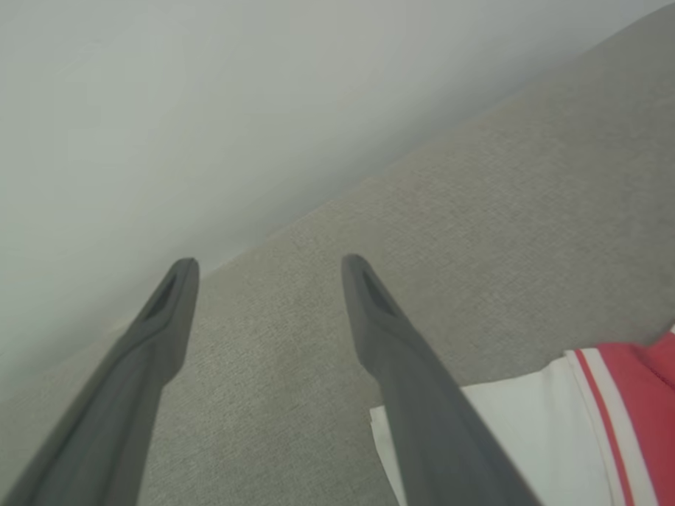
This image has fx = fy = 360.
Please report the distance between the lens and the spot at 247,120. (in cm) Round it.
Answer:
40 cm.
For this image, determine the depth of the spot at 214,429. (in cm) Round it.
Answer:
24 cm.
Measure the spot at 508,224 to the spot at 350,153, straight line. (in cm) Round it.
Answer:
27 cm.
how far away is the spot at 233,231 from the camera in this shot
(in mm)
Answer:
495 mm.
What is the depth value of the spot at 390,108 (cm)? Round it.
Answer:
50 cm.
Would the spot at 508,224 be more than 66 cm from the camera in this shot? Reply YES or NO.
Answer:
NO.
